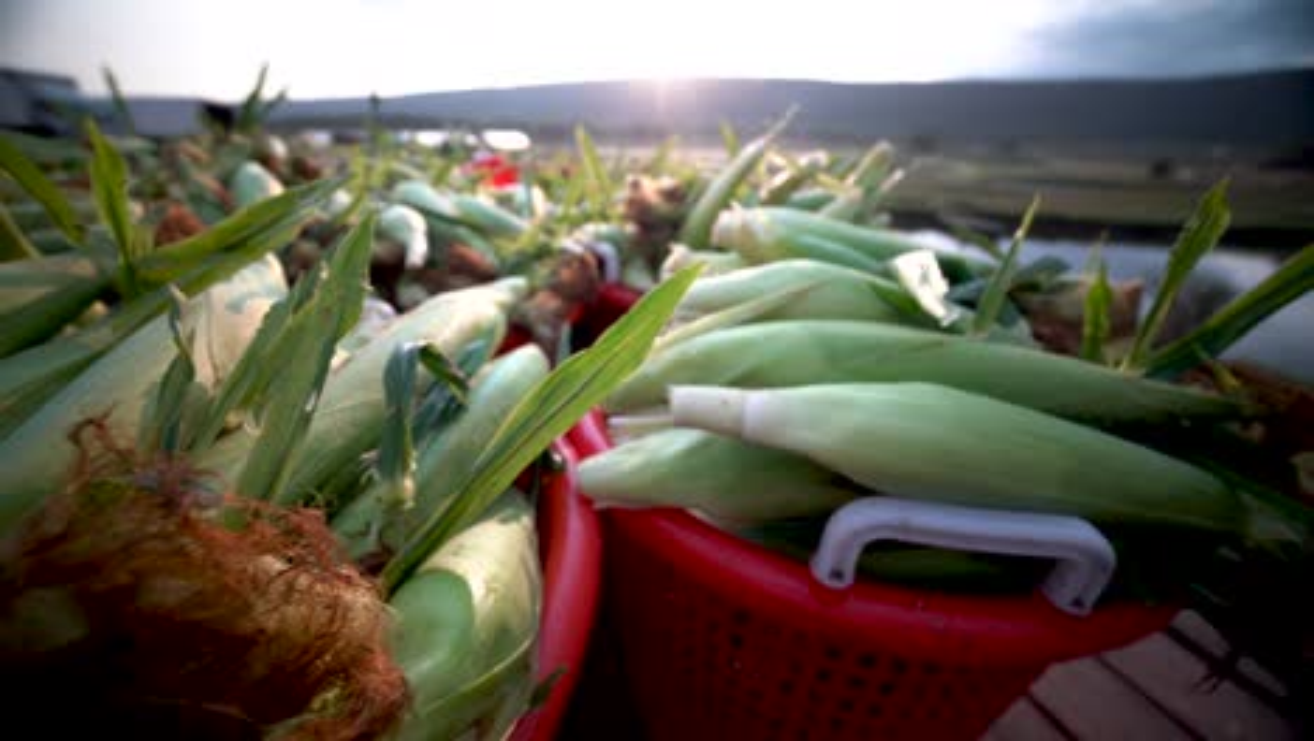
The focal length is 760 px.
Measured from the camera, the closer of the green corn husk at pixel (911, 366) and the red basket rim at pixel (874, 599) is the red basket rim.
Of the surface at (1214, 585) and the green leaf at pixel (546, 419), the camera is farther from the surface at (1214, 585).
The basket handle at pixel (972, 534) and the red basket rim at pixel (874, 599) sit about two inches from each other.
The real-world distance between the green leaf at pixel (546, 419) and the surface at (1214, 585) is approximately eleven inches.
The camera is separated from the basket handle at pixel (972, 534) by eleven inches.
